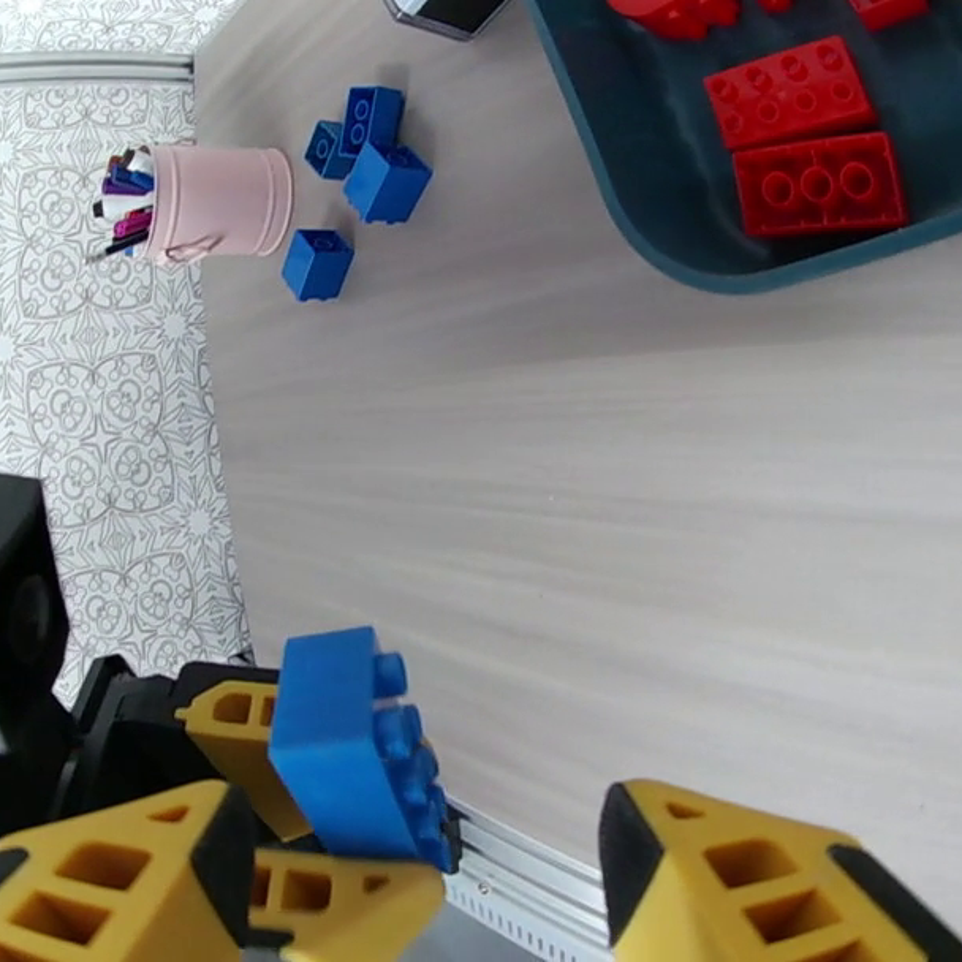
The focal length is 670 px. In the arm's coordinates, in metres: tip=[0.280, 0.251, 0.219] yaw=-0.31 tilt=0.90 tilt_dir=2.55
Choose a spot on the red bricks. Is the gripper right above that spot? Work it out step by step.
Red bricks: pixel (806, 144)
Going straight down, the gripper lands at: (856, 523)
Gap right in the picture ≈ -0.018 m
Gap up in the picture ≈ 0.137 m
Picture right, in the arm's axes = (cos(yaw), sin(yaw)) = (cos(-0.31), sin(-0.31)) = (0.952, -0.305)
Picture up, in the arm's axes = (-sin(yaw), cos(yaw)) = (0.305, 0.952)
Move = gap right * picture right + gap up * picture up = -0.018 * (0.952, -0.305) + 0.137 * (0.305, 0.952) = (0.025, 0.136) m
New position = tip + move = (0.280, 0.251) + (0.025, 0.136) = (0.305, 0.387) m
Distance to move = sqrt(0.025^2 + 0.136^2) = 0.138 m
Lined up (within 0.02 m)? 0.138 >= 0.02, so no
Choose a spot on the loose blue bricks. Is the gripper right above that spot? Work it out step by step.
Loose blue bricks: pixel (363, 160)
Going straight down, the gripper lands at: (856, 523)
Gap right in the picture ≈ -0.268 m
Gap up in the picture ≈ 0.163 m
Picture right, in the arm's axes = (cos(yaw), sin(yaw)) = (cos(-0.31), sin(-0.31)) = (0.952, -0.305)
Picture up, in the arm's axes = (-sin(yaw), cos(yaw)) = (0.305, 0.952)
Move = gap right * picture right + gap up * picture up = -0.268 * (0.952, -0.305) + 0.163 * (0.305, 0.952) = (-0.205, 0.237) m
New position = tip + move = (0.280, 0.251) + (-0.205, 0.237) = (0.075, 0.488) m
Distance to move = sqrt((-0.205)^2 + 0.237^2) = 0.313 m
Lined up (within 0.02 m)? 0.313 >= 0.02, so no
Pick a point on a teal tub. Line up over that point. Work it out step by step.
Teal tub: pixel (632, 144)
Going straight down, the gripper lands at: (856, 523)
Gap right in the picture ≈ -0.080 m
Gap up in the picture ≈ 0.135 m
Picture right, in the arm's axes = (cos(yaw), sin(yaw)) = (cos(-0.31), sin(-0.31)) = (0.952, -0.305)
Picture up, in the arm's axes = (-sin(yaw), cos(yaw)) = (0.305, 0.952)
Move = gap right * picture right + gap up * picture up = -0.080 * (0.952, -0.305) + 0.135 * (0.305, 0.952) = (-0.035, 0.153) m
New position = tip + move = (0.280, 0.251) + (-0.035, 0.153) = (0.245, 0.404) m
Distance to move = sqrt((-0.035)^2 + 0.153^2) = 0.157 m
Already lined up (within 0.02 m)? 0.157 >= 0.02, so no
